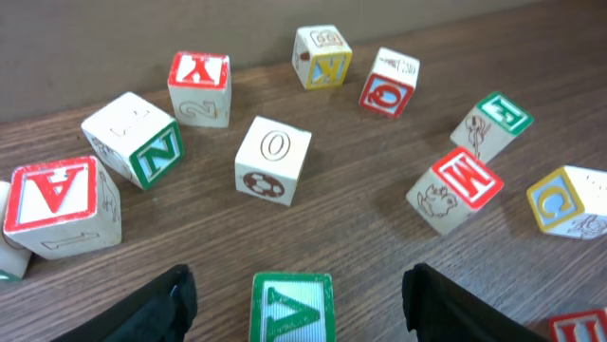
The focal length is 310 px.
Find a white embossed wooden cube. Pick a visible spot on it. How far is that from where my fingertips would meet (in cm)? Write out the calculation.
Where the fingertips would meet: pixel (301, 280), depth ~ 9.5 cm
White embossed wooden cube: pixel (272, 150), depth ~ 14.7 cm
Ahead = object depth - fingertip depth = 14.7 - 9.5 = 5.2 cm
Right of the fingertips ~ -1.4 cm
Down from the fingertips ~ -4.4 cm
Straight-line distance = sqrt(ahead**2 + right**2 + down**2) = sqrt(5.2**2 + (-1.4)**2 + (-4.4)**2) = 7.0 cm
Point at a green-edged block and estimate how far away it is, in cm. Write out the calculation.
Pixel: (291, 302)
Edge pixels: (251, 307), (333, 307)
Size in the image = 333 - 251 = 82 px
Real size ~ 2.9 cm
Distance = focal length * real size / size in the image = 310 * 2.9 / 82 = 11.0 cm
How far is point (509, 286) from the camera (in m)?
0.159
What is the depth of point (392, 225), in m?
0.169
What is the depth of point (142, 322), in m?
0.067
